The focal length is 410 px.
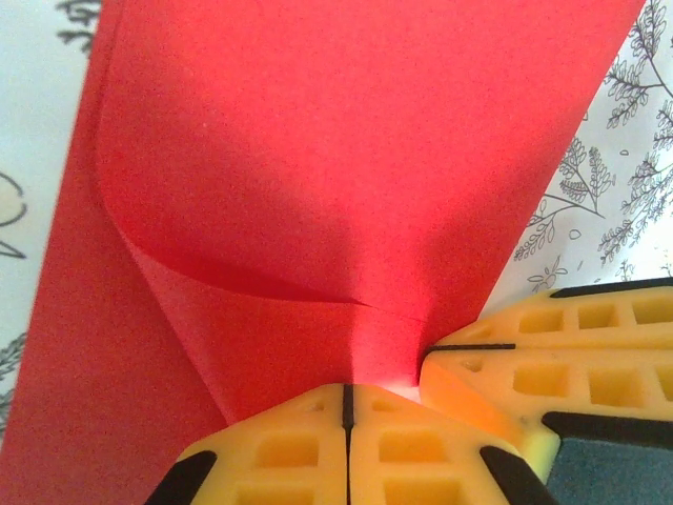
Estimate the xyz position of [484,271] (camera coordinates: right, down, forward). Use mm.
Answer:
(37, 5, 104)

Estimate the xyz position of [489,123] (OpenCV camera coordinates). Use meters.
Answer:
(0.032, -0.027, 0.086)

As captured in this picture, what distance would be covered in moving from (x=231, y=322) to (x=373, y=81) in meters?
0.05

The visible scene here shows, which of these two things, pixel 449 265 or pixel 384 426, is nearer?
pixel 384 426

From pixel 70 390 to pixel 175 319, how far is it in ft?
0.06

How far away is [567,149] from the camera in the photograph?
0.10m

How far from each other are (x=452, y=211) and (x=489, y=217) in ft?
0.04

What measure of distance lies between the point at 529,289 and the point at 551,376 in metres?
0.04

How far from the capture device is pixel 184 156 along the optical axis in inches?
2.30

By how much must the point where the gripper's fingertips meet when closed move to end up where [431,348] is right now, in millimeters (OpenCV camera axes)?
(21, -10, 9)

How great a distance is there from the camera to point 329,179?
0.237 ft

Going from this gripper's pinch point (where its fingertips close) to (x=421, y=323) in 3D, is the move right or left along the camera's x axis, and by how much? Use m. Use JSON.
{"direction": "right", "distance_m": 0.018}

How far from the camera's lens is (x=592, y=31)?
0.09 metres

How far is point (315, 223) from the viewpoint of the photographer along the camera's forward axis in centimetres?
7.4

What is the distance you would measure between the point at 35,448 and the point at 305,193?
58mm

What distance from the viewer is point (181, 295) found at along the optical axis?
0.214ft

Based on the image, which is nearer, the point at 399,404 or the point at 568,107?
the point at 399,404

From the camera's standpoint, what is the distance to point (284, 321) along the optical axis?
7.8 cm

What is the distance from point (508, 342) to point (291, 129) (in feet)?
0.23

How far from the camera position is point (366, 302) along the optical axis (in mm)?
88

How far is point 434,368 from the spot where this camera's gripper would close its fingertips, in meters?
0.02

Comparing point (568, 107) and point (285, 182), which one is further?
point (568, 107)

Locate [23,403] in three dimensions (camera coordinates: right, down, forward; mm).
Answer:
(-46, 22, 59)

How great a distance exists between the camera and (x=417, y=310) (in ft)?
0.32

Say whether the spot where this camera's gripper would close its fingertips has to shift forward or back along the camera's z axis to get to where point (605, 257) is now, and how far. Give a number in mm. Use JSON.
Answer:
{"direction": "forward", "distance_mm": 43}
